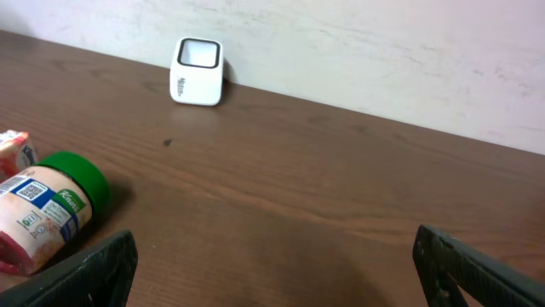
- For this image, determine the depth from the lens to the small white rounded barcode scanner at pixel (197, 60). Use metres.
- about 0.492 metres
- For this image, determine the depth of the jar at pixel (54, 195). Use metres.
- about 0.210 metres
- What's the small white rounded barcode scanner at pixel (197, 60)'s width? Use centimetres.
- about 8.6 centimetres
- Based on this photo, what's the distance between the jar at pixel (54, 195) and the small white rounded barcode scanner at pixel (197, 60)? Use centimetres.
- about 34.6 centimetres
